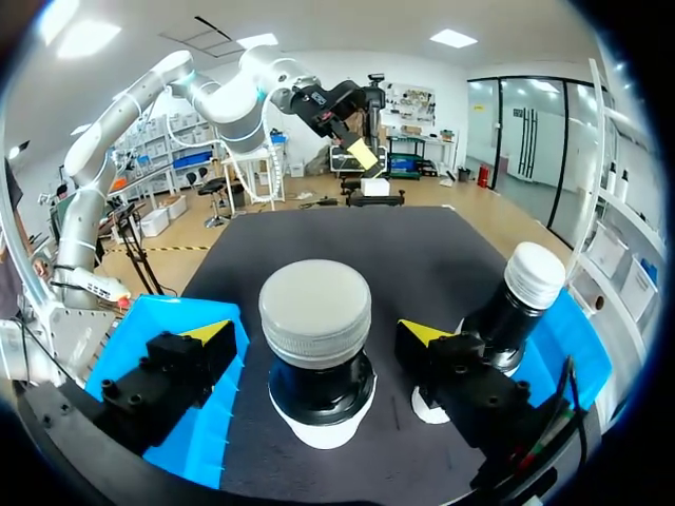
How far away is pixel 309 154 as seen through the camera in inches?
153.96

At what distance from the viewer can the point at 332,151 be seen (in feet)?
11.113

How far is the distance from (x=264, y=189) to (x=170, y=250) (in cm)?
165.6

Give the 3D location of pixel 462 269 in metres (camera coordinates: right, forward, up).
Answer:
(0.272, 0.382, -0.045)

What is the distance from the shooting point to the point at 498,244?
183.9cm

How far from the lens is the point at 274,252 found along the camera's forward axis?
454mm

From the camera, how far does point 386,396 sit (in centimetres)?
20.0

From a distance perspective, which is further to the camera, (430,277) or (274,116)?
(274,116)

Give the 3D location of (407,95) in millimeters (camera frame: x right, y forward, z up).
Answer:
(1629, 3453, 2996)

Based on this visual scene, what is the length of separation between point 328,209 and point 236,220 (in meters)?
0.263

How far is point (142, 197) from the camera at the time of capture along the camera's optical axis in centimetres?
379.7

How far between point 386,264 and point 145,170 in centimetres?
343.4

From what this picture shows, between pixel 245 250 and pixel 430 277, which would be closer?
pixel 430 277

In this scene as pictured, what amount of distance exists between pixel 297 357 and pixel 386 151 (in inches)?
158.23

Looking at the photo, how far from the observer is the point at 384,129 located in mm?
3350

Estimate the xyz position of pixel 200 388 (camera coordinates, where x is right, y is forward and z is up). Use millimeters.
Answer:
(-50, 66, -57)

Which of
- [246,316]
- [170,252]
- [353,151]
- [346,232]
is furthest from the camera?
[170,252]

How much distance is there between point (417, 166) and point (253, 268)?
4166 mm

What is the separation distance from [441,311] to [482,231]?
7.862ft

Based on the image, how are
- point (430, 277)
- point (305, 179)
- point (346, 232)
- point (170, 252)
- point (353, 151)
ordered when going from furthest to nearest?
point (305, 179) > point (170, 252) > point (346, 232) > point (430, 277) > point (353, 151)

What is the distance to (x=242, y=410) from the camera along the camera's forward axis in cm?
18.4

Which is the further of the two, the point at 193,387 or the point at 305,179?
the point at 305,179

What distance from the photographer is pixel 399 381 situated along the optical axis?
215mm
